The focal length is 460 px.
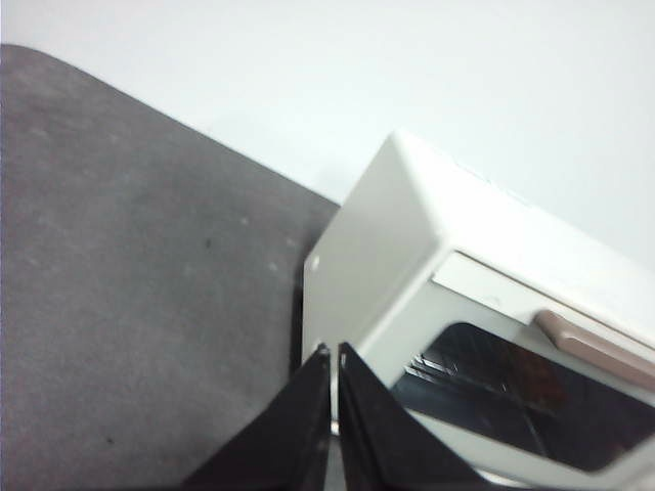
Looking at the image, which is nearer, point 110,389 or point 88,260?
point 110,389

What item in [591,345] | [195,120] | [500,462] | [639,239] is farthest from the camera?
[639,239]

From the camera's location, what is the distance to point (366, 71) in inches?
26.52

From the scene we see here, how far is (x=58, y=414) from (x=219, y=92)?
52.1 centimetres

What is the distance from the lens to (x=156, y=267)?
428 millimetres

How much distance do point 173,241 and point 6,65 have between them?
33.7 cm

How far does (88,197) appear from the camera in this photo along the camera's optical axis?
17.93 inches

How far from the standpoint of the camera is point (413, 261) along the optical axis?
279mm

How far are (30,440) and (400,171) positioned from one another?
29.7 centimetres

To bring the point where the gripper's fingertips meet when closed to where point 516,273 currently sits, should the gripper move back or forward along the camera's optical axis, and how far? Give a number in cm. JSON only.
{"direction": "forward", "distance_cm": 14.2}

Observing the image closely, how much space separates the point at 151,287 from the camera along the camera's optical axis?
0.404 meters

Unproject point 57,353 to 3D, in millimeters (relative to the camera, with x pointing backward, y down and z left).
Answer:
(-311, 72, 185)

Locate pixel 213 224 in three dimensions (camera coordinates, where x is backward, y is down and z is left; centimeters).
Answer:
(-53.6, -2.5, 14.0)

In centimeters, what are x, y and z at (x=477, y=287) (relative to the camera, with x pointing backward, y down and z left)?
(-27.7, 2.5, -8.5)

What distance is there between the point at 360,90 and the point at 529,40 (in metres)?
0.245

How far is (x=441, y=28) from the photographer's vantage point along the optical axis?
64.5 cm

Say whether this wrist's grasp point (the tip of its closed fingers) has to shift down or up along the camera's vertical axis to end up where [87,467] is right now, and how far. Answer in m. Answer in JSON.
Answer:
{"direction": "down", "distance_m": 0.100}

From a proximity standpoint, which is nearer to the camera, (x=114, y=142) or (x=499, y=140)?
(x=114, y=142)

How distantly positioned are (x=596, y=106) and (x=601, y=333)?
54.3cm

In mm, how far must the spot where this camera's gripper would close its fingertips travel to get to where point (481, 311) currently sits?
181

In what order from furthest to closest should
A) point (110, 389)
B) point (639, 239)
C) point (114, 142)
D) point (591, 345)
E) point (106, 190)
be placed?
point (639, 239) > point (114, 142) > point (106, 190) > point (110, 389) > point (591, 345)

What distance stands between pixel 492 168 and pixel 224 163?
1.396ft

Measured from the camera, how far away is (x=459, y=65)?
672 millimetres

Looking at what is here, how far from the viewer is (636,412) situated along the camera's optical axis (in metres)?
0.394

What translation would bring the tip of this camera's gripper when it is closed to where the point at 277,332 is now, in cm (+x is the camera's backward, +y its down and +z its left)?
(-31.2, 5.6, 5.5)

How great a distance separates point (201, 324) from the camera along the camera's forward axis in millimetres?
400

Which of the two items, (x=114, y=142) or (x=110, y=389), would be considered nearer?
(x=110, y=389)
